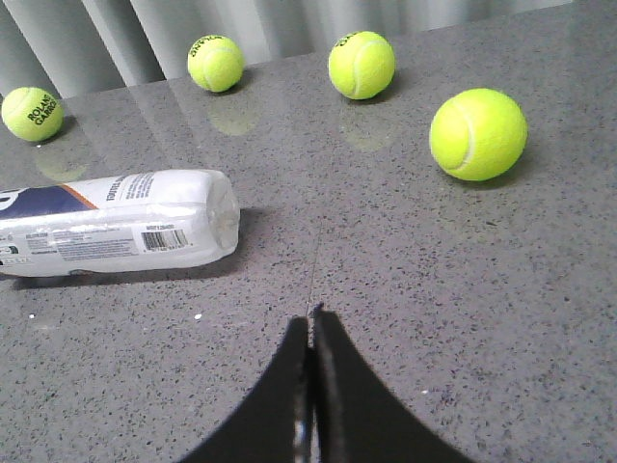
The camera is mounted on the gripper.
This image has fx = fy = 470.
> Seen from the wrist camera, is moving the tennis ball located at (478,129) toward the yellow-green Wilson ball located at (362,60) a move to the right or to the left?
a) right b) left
b
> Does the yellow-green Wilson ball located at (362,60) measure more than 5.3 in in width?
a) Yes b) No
b
